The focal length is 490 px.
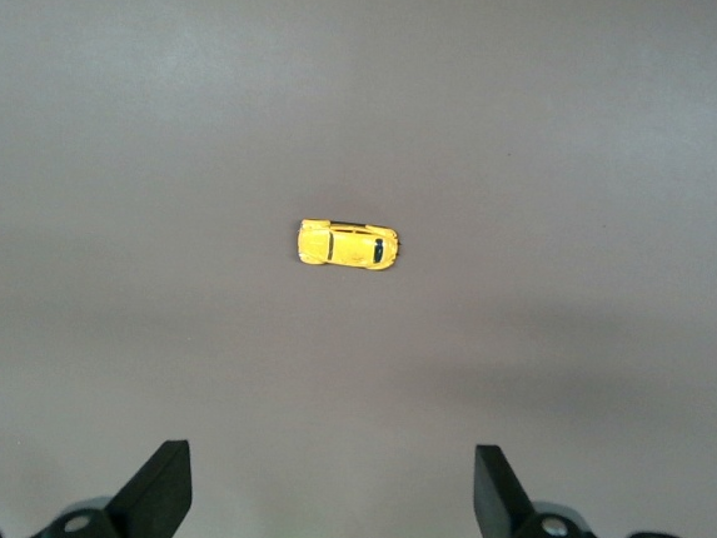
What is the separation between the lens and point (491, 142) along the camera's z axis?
0.50 m

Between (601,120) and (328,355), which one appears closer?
(601,120)

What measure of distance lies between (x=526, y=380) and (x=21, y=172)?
613 mm

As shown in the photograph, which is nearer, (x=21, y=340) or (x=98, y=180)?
(x=98, y=180)

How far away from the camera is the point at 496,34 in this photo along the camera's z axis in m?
0.48

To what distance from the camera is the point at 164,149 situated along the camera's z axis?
1.723ft

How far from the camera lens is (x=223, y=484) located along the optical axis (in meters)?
0.61

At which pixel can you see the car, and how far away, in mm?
(347, 244), 498 mm

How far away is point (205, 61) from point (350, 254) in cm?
24.9

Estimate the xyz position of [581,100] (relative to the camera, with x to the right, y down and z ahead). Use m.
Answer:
(0.226, -0.171, 0.487)

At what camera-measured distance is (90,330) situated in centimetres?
57.6

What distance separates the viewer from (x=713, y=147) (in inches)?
19.18

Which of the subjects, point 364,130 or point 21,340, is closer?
point 364,130

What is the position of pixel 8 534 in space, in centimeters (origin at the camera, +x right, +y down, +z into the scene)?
(-46.8, 35.5, 64.5)

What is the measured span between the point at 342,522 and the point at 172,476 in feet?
1.78

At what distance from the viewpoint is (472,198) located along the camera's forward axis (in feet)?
1.69

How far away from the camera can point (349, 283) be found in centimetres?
54.3

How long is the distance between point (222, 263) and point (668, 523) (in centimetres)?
62.5
